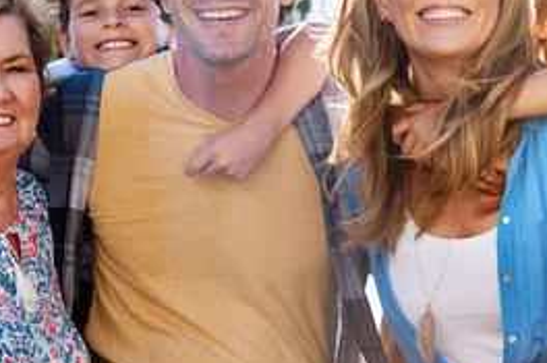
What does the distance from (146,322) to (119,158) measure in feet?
1.36

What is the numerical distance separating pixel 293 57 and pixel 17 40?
743mm

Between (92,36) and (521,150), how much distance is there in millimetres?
1969

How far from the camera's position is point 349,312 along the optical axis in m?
3.81

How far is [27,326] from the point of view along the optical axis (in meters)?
3.62

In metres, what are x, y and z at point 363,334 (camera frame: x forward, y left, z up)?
(3.79, -0.22, -0.37)

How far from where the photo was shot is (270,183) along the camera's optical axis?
3.92 metres

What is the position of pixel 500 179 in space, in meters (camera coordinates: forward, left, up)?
(3.41, -0.50, 0.01)

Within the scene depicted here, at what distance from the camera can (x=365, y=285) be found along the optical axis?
380cm

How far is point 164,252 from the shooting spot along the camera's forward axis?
12.7 ft

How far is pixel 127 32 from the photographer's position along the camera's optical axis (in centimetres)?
494

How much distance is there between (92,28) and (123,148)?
3.67 ft

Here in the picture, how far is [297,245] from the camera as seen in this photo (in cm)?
389

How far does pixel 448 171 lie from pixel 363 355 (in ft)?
2.04

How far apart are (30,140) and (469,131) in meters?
1.04

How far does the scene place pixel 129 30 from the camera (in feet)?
16.2

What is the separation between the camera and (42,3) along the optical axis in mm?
3809

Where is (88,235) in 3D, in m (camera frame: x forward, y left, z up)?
(3.99, 0.47, -0.14)

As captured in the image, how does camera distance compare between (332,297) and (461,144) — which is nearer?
(461,144)
